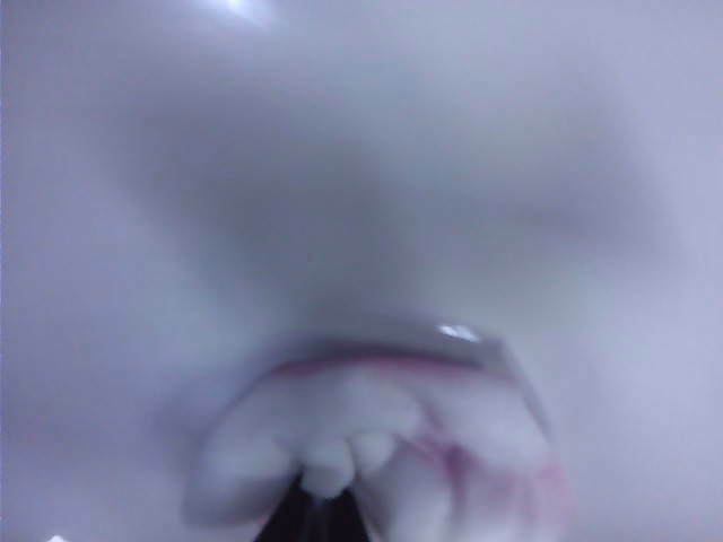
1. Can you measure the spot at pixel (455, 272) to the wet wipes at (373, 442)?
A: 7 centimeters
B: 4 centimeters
B
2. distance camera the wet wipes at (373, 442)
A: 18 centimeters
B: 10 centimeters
B
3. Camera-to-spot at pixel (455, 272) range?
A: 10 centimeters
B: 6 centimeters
A
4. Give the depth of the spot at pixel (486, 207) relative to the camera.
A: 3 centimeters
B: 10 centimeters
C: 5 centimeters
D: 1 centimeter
B
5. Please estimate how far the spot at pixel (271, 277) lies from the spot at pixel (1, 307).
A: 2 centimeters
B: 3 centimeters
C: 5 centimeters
C
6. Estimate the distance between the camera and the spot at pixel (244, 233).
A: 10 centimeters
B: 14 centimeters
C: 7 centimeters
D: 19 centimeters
A
